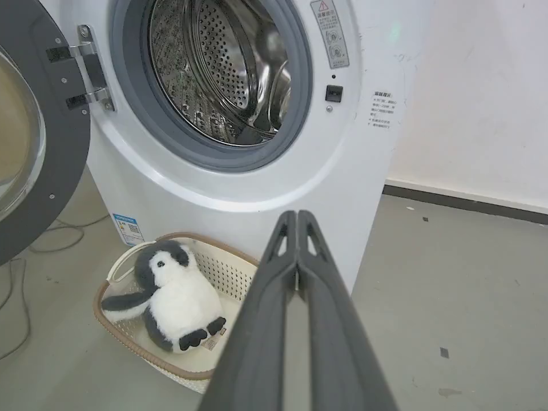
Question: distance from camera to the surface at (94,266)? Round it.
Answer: 77 centimeters

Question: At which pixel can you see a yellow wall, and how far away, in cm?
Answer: yellow wall not found

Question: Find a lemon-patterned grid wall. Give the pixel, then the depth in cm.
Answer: no lemon-patterned grid wall in view

